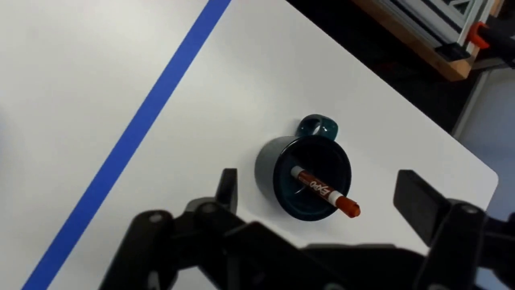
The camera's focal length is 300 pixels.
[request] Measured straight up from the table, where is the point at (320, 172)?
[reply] Its height is 5.1 centimeters.
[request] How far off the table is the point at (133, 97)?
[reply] It's 0.0 centimeters up.
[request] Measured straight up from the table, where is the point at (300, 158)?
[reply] Its height is 2.8 centimeters.
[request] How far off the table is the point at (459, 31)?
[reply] It's 5.6 centimeters up.
